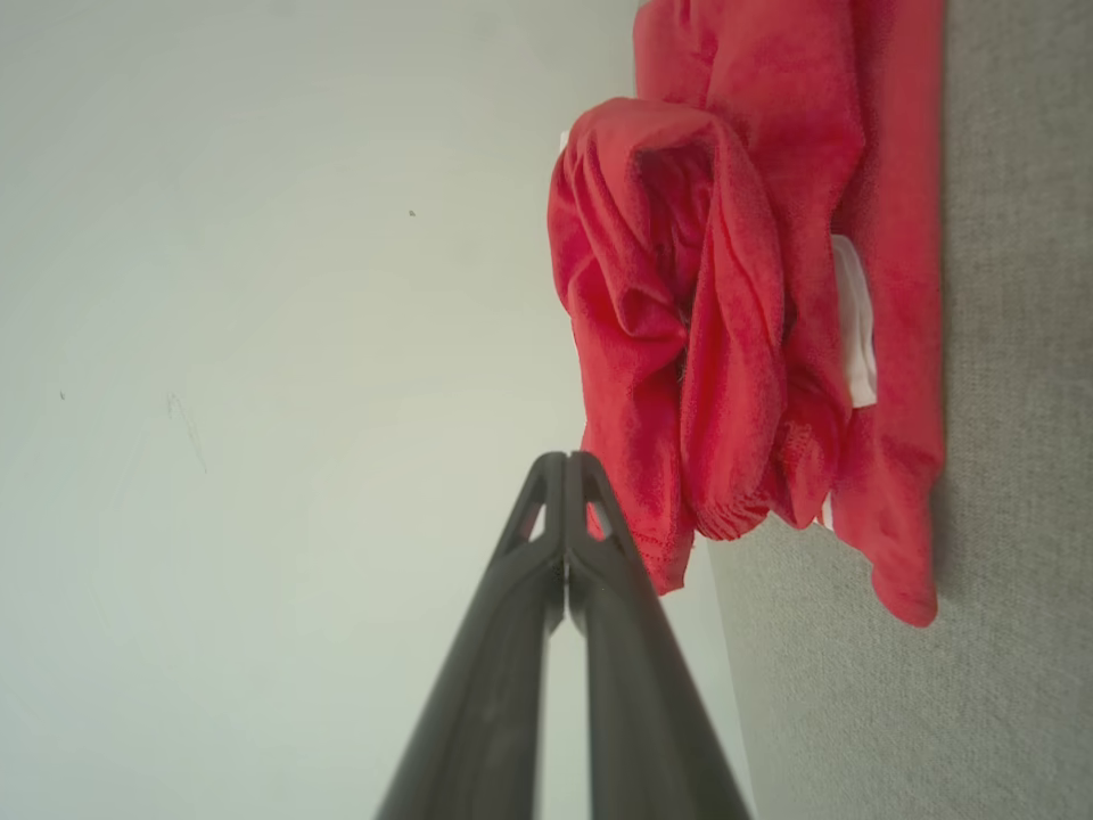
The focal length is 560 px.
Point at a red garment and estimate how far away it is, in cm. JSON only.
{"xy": [772, 134], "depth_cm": 19.2}
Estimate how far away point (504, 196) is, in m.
0.539
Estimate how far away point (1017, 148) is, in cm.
14.7
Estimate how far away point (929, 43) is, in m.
0.164
